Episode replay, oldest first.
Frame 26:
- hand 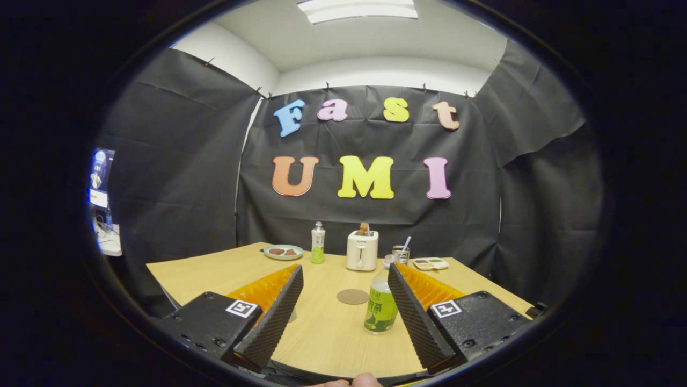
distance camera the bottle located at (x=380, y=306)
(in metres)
0.224
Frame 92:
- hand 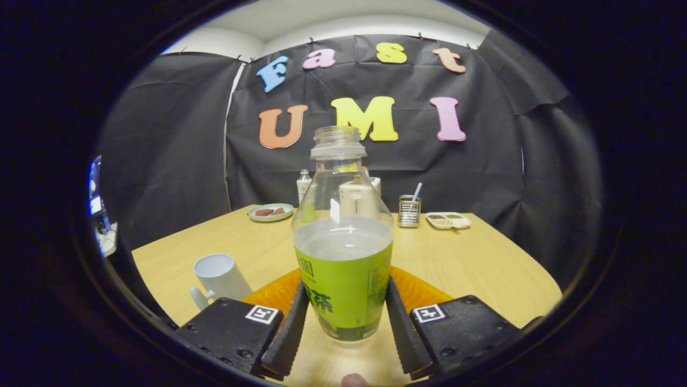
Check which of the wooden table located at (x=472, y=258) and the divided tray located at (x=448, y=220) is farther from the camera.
divided tray
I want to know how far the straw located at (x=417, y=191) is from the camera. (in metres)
0.593
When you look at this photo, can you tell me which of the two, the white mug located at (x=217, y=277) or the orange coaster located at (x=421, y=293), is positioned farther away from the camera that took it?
white mug
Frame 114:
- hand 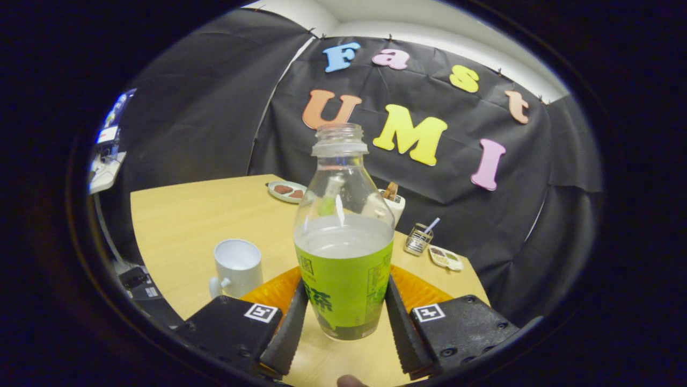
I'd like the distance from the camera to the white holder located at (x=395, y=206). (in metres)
0.526
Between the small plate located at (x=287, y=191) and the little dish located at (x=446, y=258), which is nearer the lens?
little dish
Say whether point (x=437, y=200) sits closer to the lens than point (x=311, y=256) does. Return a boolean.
false
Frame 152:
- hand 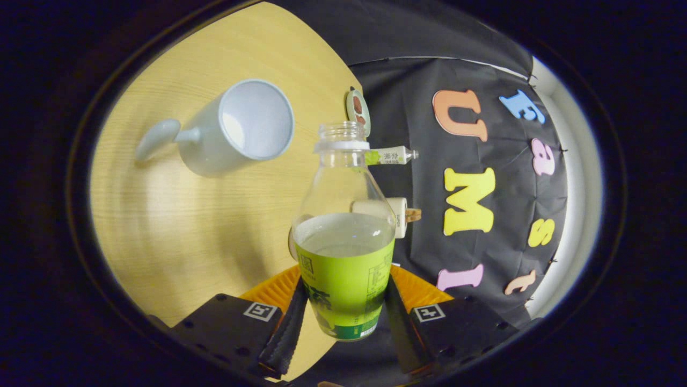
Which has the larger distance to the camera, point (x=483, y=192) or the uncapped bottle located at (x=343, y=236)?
point (x=483, y=192)
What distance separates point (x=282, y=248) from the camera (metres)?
0.286
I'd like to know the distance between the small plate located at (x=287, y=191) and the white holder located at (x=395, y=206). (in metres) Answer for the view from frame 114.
0.466
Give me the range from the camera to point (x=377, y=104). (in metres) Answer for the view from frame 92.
0.736
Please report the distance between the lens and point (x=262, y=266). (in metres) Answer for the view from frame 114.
0.301
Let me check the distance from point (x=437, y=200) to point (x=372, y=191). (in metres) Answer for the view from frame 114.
0.758
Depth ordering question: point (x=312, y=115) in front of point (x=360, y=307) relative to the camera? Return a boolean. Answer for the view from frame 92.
false
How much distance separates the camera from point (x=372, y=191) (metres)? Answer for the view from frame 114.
0.107
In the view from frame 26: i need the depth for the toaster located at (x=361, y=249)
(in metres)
0.646
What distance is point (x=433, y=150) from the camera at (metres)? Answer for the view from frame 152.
0.678
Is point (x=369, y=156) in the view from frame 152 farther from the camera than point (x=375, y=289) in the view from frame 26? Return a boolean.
true
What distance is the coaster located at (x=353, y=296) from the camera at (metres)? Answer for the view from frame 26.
0.415
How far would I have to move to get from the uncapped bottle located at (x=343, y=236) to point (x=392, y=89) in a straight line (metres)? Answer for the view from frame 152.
0.891
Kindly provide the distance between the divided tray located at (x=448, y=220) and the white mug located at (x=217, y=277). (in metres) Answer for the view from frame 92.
0.636
